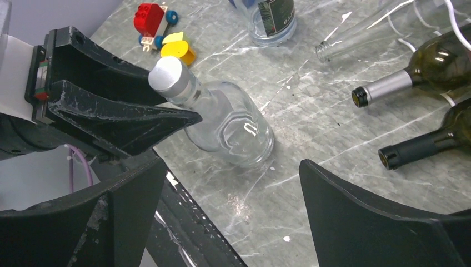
- For alignment with the wine bottle seen at 450,137, would you move the gripper left or right?
= right
- Would a 60 millimeters advance of the TCP along its approach vector fall short of the wine bottle seen at 450,137?
= Yes
